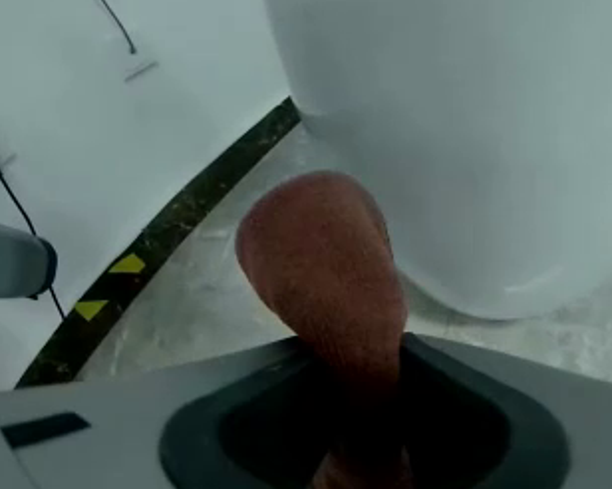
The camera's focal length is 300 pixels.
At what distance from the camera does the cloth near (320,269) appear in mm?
Close to 95 millimeters.

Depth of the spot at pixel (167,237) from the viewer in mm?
688 millimeters.

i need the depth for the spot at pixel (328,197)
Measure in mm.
96 millimeters or so.

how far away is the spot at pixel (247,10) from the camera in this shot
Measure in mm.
It's about 685 millimeters away.

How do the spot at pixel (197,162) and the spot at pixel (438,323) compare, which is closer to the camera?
The spot at pixel (438,323) is nearer the lens.

